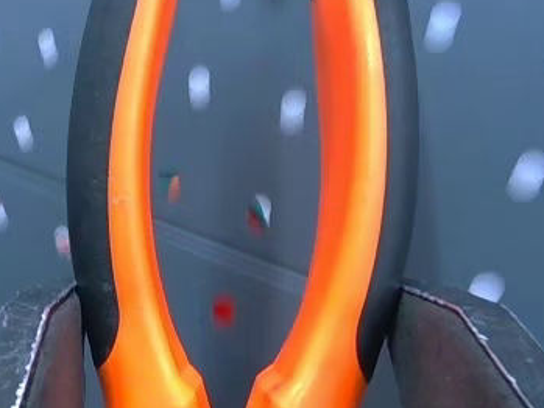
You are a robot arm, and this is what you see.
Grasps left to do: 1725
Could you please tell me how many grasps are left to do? 1725 grasps
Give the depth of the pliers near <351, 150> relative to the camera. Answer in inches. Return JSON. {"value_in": 3.6}
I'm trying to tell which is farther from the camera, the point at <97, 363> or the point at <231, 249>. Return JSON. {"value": "point at <231, 249>"}
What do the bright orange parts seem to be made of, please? Smooth, shiny plastic
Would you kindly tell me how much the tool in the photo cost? I'm sorry, but the photo can't show what the tool cost.
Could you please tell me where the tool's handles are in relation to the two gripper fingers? The tool's handles are between the two gripper fingers.
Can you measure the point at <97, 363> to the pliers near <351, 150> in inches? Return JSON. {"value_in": 1.9}
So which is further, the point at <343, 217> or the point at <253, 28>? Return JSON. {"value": "point at <253, 28>"}
